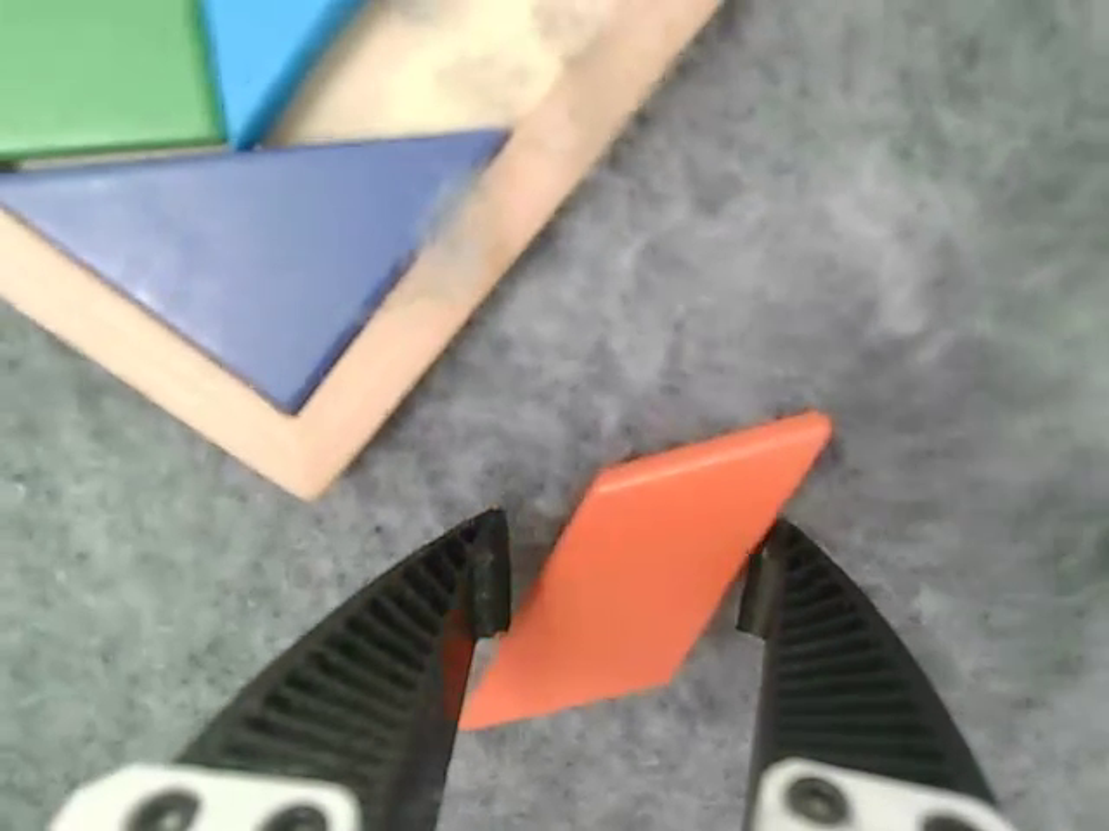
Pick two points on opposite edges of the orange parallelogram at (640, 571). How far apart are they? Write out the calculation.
Actual size ≈ 2.8 cm
Endpoints: (568, 523), (710, 617)
Size in pixels = √((710 - 568)² + (617 - 523)²) = 170 px
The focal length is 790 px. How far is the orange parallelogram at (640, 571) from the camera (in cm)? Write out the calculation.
Distance = focal length × actual size / size in pixels = 790 × 2.8 / 170 = 13.0 cm
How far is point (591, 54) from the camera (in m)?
0.104
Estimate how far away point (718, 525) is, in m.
0.121
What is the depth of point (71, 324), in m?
0.111
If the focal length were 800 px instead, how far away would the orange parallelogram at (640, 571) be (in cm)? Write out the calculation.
Distance = focal length × actual size / size in pixels = 800 × 2.8 / 170 = 13.2 cm
